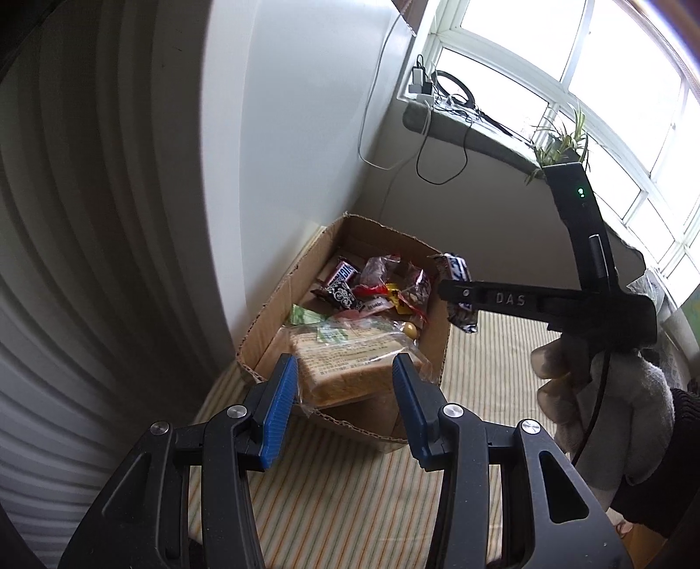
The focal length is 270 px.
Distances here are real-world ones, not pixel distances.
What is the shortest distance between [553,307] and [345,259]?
269 millimetres

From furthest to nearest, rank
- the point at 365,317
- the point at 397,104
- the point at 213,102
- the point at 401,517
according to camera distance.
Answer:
1. the point at 397,104
2. the point at 365,317
3. the point at 401,517
4. the point at 213,102

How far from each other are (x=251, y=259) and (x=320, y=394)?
0.13 meters

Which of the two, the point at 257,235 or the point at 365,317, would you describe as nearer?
the point at 257,235

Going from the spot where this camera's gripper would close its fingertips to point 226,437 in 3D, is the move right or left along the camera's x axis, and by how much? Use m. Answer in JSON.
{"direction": "left", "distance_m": 0.034}

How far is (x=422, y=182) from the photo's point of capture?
0.68 metres

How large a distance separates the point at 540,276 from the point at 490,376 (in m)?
0.65

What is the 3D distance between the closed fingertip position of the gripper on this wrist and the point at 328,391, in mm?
72

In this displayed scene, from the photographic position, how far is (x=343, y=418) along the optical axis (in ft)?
0.79

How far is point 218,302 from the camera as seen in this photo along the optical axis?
189 millimetres

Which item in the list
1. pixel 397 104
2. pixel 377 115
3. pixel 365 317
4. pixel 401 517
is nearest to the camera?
pixel 401 517

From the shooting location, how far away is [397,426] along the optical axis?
238 millimetres

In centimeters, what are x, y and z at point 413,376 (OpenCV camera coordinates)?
(2.6, 3.3, 9.6)

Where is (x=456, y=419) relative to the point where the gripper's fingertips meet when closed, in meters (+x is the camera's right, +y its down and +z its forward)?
(0.033, 0.004, -0.062)

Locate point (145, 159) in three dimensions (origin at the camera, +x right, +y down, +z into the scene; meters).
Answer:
(-0.120, -0.078, 0.113)

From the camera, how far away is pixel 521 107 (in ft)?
3.02

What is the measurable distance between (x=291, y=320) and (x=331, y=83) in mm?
259

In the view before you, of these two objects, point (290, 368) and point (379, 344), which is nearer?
point (290, 368)

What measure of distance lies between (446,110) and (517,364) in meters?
0.67

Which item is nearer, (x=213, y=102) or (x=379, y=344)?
(x=213, y=102)

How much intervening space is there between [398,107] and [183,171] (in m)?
0.65

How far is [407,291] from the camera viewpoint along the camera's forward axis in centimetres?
32.6

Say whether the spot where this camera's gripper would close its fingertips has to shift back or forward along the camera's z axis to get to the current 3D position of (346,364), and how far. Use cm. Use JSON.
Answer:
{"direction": "forward", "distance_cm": 7.1}

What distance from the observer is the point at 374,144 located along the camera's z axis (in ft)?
1.97

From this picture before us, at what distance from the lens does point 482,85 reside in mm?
930

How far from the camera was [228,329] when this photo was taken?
220 millimetres

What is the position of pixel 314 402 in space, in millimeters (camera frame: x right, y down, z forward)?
(-23, 82, 183)
